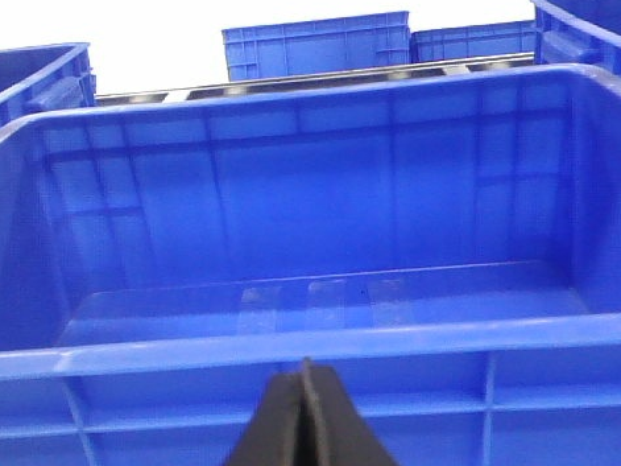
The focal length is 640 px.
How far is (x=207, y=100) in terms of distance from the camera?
1.595 feet

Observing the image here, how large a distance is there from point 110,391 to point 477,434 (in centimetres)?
12.6

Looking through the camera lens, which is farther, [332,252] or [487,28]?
[487,28]

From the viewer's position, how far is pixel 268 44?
4.678ft

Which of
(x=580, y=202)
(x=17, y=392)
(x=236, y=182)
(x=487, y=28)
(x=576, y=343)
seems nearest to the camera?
(x=576, y=343)

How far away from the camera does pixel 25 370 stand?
0.21m

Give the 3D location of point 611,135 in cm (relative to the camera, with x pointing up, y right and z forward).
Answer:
(6.2, 19.0, 41.7)

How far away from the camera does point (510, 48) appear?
66.97 inches

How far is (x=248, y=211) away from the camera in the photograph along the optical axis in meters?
0.52

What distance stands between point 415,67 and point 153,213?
748mm

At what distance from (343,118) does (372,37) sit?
1.01 m

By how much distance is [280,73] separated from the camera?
144.2cm

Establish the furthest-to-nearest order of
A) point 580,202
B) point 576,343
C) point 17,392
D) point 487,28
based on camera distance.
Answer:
point 487,28
point 580,202
point 17,392
point 576,343

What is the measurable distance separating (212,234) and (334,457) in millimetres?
451

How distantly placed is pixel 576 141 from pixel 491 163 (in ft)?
0.20

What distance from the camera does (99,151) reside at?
1.628 feet

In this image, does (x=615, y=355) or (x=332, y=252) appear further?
(x=332, y=252)

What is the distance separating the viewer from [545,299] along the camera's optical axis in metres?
0.49

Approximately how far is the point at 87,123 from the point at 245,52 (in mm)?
994

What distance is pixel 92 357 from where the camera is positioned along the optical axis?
0.694ft

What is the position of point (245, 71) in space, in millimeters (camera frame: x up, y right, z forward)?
(357, -144, 1440)

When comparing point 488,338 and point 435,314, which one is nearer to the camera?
point 488,338

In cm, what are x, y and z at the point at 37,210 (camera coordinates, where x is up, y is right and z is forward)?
(1.7, -20.5, 48.4)
